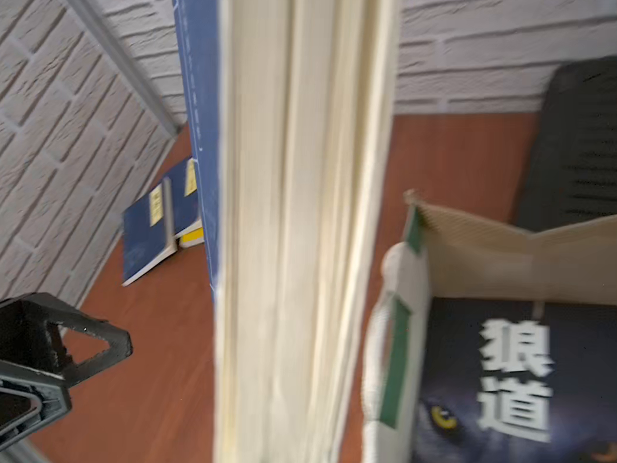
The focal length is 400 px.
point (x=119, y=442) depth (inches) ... 21.6
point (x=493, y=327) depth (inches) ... 14.3
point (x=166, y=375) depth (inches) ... 22.9
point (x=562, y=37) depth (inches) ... 19.9
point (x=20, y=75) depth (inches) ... 26.3
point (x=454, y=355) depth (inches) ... 14.3
